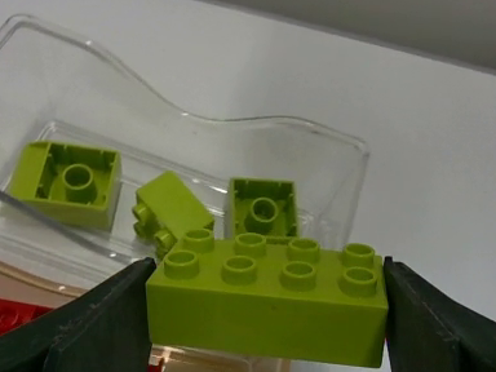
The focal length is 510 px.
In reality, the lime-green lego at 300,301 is 3.3 cm wide.
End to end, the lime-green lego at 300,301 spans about 6.1 cm.
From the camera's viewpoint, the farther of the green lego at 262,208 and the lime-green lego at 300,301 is the green lego.
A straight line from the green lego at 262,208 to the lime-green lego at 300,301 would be 11.8 cm long.
